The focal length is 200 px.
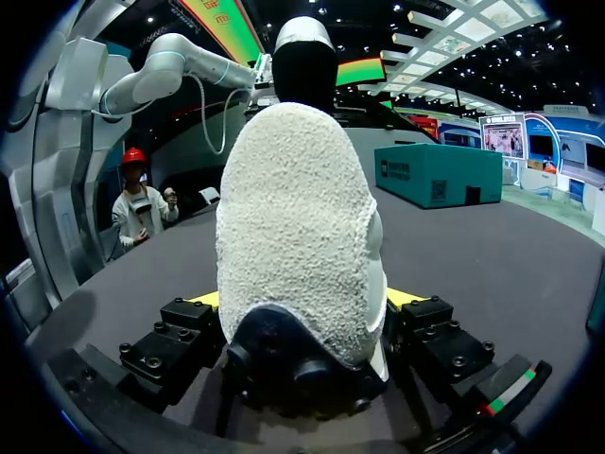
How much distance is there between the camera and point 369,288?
2.38 inches

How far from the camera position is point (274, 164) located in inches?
2.53

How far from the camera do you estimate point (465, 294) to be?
0.408ft

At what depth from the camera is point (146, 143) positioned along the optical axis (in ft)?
7.931

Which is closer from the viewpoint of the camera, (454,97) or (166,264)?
(166,264)

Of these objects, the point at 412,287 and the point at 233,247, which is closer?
the point at 233,247

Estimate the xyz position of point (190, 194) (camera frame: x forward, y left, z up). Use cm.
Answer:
(253.2, 163.4, 34.1)

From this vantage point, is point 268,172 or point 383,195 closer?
point 268,172

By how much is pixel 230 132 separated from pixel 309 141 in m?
2.761

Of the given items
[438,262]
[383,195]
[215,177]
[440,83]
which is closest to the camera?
[438,262]

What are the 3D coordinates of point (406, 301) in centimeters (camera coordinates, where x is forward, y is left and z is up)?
(8.3, -5.0, -4.1)

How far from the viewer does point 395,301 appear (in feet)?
0.280

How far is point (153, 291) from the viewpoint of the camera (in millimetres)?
171

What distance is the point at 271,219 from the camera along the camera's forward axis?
0.201 feet

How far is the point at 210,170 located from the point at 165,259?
2.567 metres

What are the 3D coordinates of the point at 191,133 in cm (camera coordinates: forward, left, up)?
(239.5, 164.2, 122.5)

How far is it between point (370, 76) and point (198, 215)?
6.623 m

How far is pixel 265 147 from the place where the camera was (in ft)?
0.212

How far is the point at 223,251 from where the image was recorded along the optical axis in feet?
0.213

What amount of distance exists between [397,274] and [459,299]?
7.1 cm

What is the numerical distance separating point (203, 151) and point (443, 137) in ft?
22.219

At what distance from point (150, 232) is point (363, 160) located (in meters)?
2.463

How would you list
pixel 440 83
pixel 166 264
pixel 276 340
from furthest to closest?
pixel 440 83, pixel 166 264, pixel 276 340
